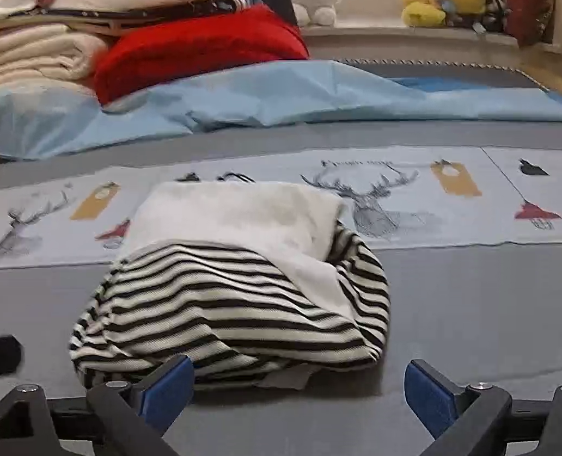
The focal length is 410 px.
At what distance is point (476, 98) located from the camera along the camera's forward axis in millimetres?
929

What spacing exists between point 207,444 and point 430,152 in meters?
0.621

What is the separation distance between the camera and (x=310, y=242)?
1.383ft

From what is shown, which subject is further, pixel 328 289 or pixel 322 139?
pixel 322 139

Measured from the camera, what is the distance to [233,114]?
0.911 metres

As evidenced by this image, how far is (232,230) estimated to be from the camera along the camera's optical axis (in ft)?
1.357

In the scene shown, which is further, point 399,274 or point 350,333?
point 399,274

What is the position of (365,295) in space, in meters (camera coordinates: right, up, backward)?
(0.080, -0.064, -0.381)

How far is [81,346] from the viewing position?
12.43 inches

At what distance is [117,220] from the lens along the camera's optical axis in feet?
2.058

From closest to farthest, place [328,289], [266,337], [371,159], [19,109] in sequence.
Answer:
[266,337]
[328,289]
[371,159]
[19,109]

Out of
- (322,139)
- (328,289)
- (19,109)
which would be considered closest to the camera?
(328,289)

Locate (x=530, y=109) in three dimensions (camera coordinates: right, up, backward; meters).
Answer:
(0.611, 0.312, -0.852)

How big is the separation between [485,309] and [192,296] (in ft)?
0.952

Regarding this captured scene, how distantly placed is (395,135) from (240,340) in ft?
2.018

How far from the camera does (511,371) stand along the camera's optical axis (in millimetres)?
308

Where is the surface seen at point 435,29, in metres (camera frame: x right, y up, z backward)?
(0.546, 0.736, -1.285)

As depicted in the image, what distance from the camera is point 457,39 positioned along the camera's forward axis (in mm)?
1283

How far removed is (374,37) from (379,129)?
711 millimetres

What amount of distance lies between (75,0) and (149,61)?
1.272 feet

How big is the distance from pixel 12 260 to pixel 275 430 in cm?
52.6

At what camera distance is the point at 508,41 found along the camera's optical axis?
4.052 ft

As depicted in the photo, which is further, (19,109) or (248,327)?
(19,109)
